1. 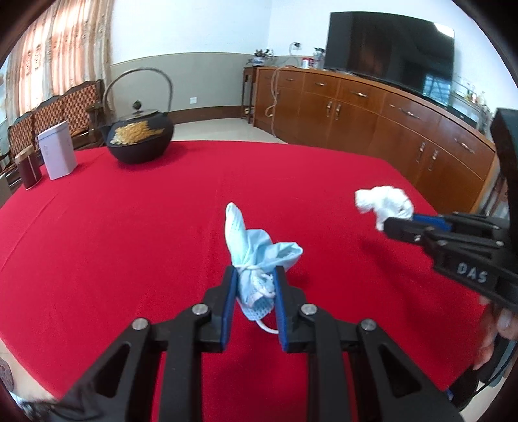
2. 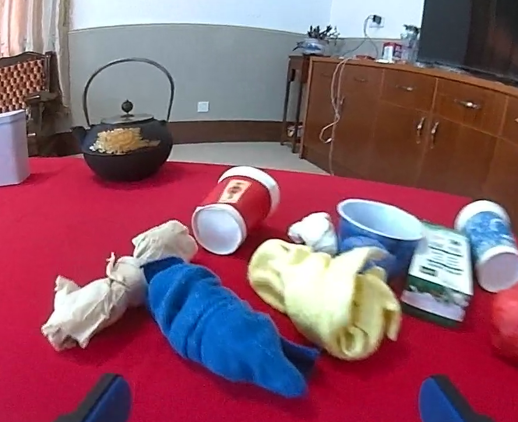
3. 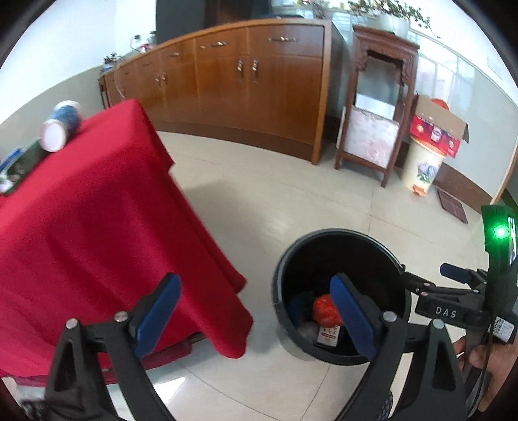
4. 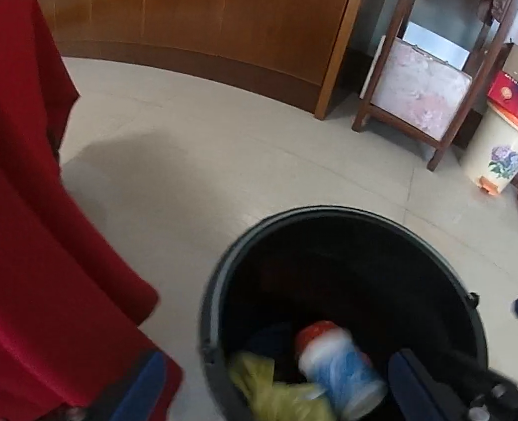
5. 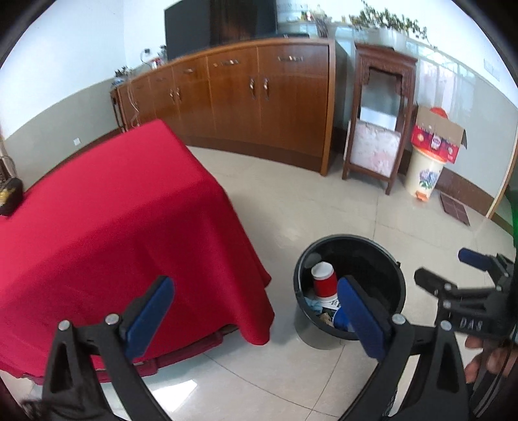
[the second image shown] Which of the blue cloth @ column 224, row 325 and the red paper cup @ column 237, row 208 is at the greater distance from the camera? My answer is the red paper cup.
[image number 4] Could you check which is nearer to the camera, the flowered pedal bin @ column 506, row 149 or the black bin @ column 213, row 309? The black bin is in front.
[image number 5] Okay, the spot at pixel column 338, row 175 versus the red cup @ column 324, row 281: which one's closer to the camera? Closer: the red cup @ column 324, row 281
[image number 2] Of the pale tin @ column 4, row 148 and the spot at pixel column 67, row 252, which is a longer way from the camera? It's the pale tin @ column 4, row 148.
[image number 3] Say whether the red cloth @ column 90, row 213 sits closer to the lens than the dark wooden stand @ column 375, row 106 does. Yes
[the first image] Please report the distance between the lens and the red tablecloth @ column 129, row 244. The camera is 0.186 m from the red tablecloth @ column 129, row 244.
